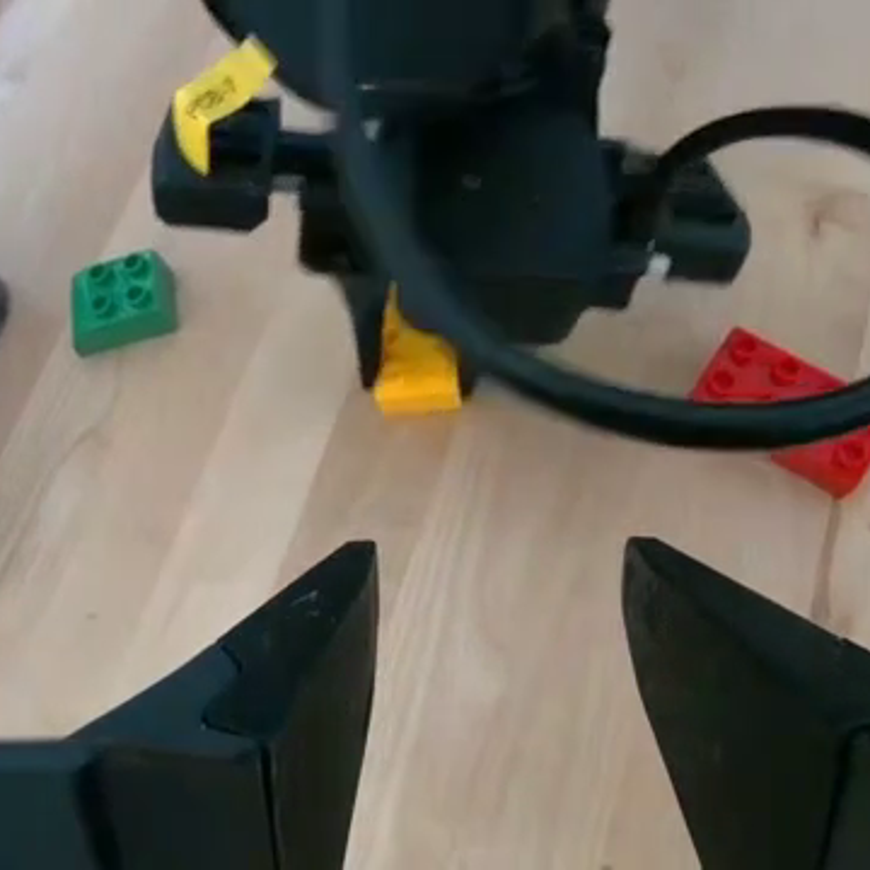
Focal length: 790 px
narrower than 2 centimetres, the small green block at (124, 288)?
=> no
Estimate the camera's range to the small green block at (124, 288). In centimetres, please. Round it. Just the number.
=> 33
